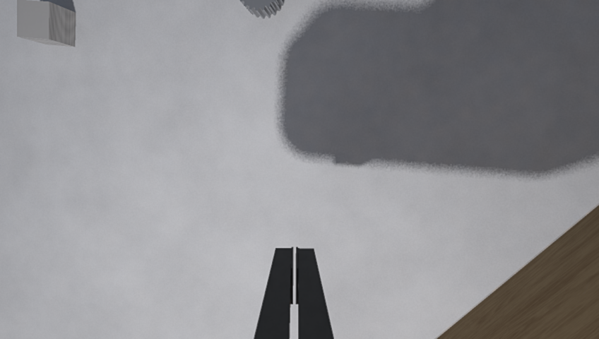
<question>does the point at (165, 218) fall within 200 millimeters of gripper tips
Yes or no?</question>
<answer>Yes</answer>
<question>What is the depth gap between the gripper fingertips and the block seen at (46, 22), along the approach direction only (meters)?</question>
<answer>0.117 meters more.</answer>
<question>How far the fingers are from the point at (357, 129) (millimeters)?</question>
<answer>Close to 111 millimeters.</answer>
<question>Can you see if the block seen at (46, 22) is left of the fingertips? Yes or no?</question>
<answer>Yes</answer>
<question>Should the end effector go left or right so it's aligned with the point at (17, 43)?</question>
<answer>I'd say left.</answer>
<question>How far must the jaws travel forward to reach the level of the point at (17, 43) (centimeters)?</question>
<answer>14.3 centimeters from the fingertips.</answer>
